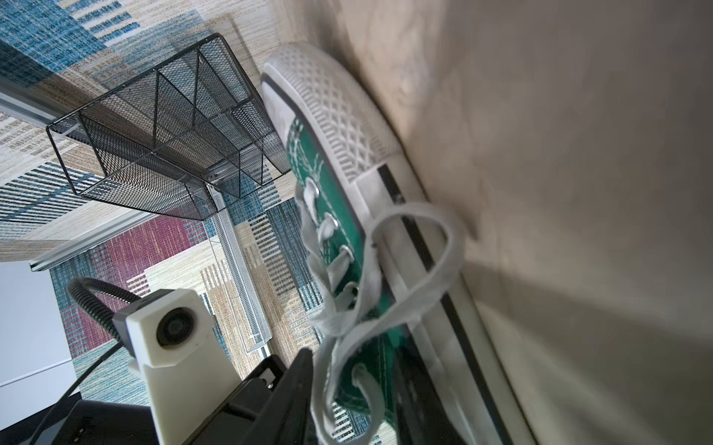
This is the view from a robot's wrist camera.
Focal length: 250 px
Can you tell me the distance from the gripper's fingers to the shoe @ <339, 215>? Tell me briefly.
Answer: roughly 0.053 meters
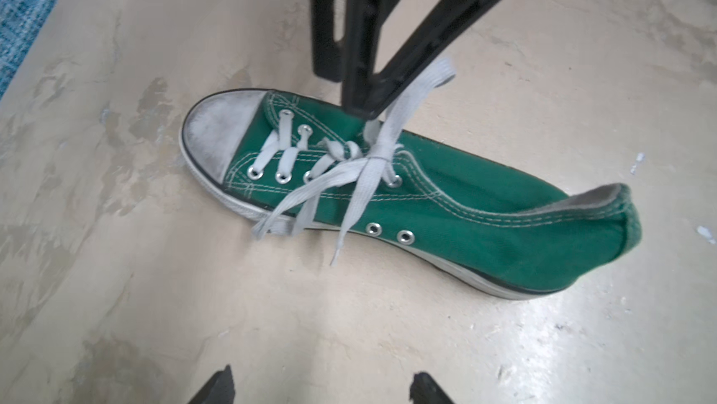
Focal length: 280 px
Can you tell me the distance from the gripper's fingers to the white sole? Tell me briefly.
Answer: roughly 0.110 meters
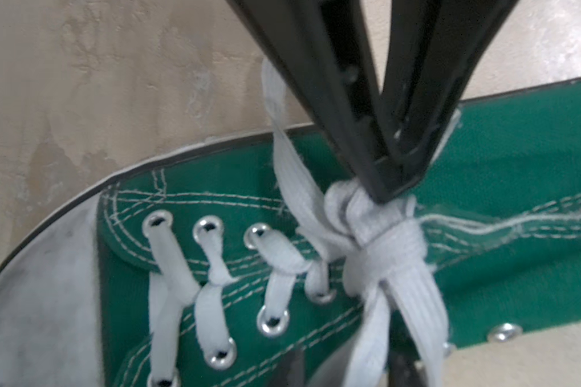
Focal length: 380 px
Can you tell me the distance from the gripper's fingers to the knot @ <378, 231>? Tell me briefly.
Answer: roughly 0.034 meters
